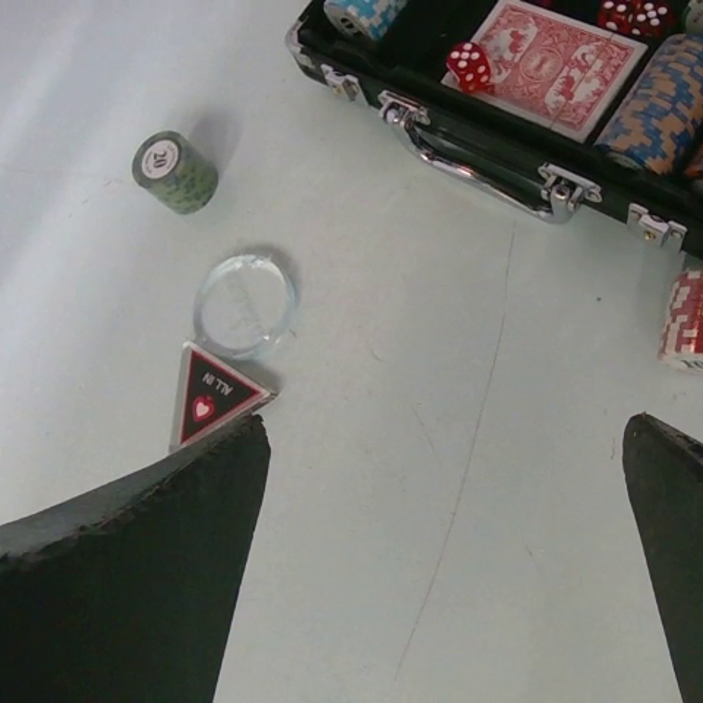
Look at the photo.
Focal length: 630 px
Must the end effector translate rightward to align with the red dice at (467, 57)?
Yes
What's the lateral misalignment of the case handle at (566, 189) relative to the jaws?
Roughly 0.059 m right.
depth of the case handle at (566, 189)
Roughly 0.301 m from the viewpoint.
In gripper-forward terms, how far away is the red dice at (467, 57) from the tips?
The red dice at (467, 57) is 0.242 m ahead.
